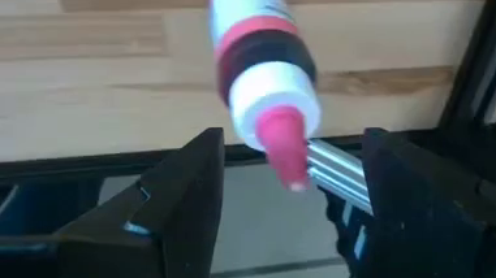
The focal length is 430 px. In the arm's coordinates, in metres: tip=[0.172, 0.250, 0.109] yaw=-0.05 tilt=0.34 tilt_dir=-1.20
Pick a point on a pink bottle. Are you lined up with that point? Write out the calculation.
Pink bottle: at (263, 44)
Spot straight below the gripper: (269, 31)
Error right in the picture ≈ -0.003 m
Error up in the picture ≈ -0.002 m
Picture right, in the arm's axes = (cos(yaw), sin(yaw)) = (cos(-0.05), sin(-0.05)) = (0.999, -0.050)
Picture up, in the arm's axes = (-sin(yaw), cos(yaw)) = (0.050, 0.999)
Move = error right · picture right + error up · picture up = -0.003 · (0.999, -0.050) + (-0.002) · (0.050, 0.999) = (-0.003, -0.002) m
Target = tip + move = (0.172, 0.250) + (-0.003, -0.002) = (0.169, 0.248) m
Distance to move = √((-0.003)² + (-0.002)²) = 0.004 m
Lined up (within 0.02 m)? 0.004 < 0.02, so yes
